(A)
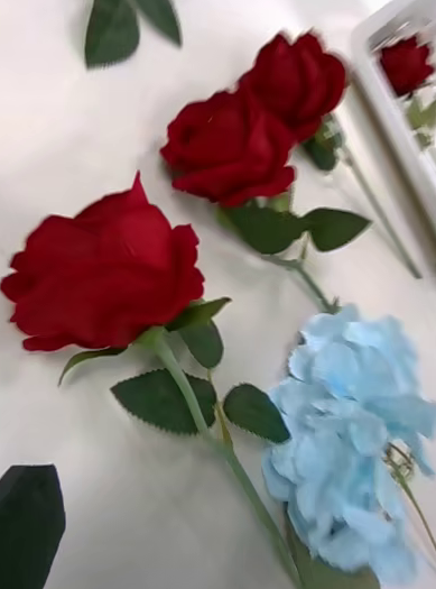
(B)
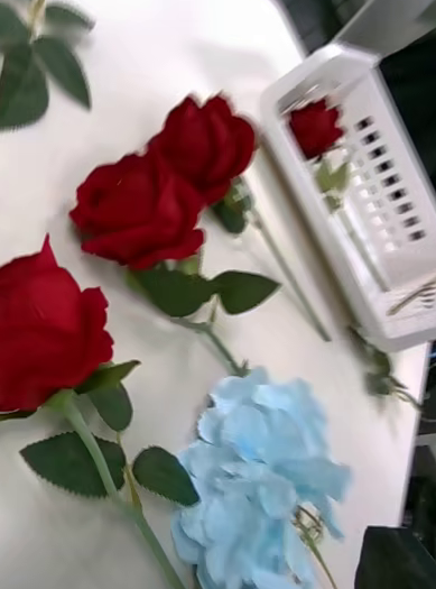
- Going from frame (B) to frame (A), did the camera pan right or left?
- left
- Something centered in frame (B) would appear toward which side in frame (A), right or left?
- right
